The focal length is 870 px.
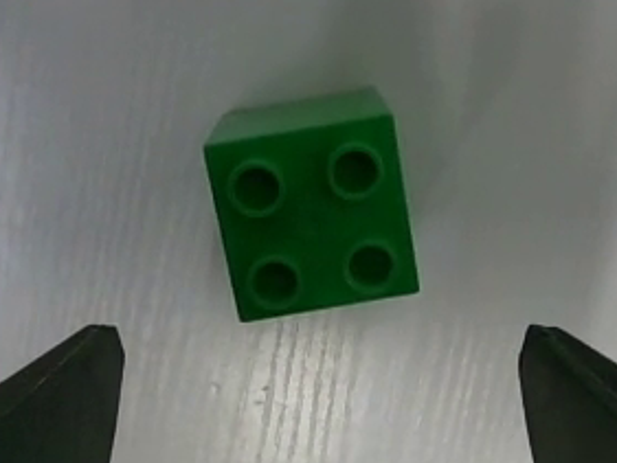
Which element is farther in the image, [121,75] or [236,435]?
[236,435]

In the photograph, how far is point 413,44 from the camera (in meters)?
0.171

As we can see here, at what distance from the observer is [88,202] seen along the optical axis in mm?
179

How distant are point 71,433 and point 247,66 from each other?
0.264 ft

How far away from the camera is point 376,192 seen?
0.141 meters

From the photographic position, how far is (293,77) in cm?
17.3

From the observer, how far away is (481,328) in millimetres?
187

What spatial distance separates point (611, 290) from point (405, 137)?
57 mm

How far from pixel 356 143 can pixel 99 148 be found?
0.207 feet

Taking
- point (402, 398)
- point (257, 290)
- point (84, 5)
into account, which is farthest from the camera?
point (402, 398)

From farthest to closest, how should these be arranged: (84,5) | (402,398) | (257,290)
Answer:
1. (402,398)
2. (84,5)
3. (257,290)

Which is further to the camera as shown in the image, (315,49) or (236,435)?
(236,435)

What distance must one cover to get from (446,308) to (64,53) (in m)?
0.094

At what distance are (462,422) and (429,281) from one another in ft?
0.112

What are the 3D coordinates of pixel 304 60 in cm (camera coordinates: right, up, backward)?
(-0.1, 3.4, -17.2)

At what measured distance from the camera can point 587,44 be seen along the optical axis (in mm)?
171

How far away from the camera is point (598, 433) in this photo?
11.0cm

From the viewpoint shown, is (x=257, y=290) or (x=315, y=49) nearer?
(x=257, y=290)

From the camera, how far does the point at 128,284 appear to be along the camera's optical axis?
18.4 cm

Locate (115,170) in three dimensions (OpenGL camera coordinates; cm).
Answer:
(-3.9, 1.3, -17.7)

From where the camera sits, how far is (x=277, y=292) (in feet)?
0.475

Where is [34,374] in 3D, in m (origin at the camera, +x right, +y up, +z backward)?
(-0.039, -0.020, -0.123)

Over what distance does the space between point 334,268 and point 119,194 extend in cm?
5.7
